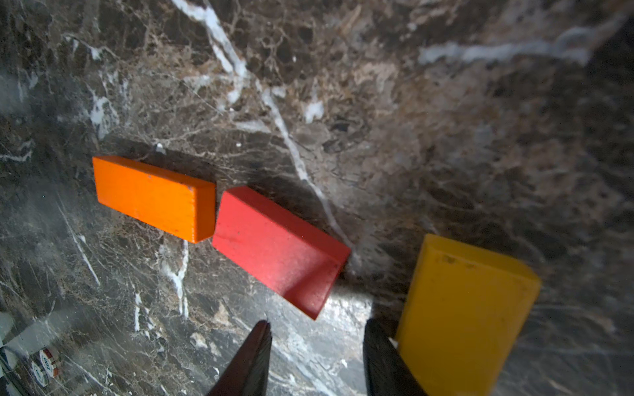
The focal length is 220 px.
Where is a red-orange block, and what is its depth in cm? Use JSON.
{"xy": [294, 257], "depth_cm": 9.1}
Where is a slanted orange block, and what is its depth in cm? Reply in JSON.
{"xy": [170, 200], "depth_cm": 11.6}
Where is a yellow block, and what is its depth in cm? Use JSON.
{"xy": [474, 289], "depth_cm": 6.7}
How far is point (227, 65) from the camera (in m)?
0.104
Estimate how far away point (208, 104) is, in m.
0.112
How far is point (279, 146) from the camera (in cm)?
10.1
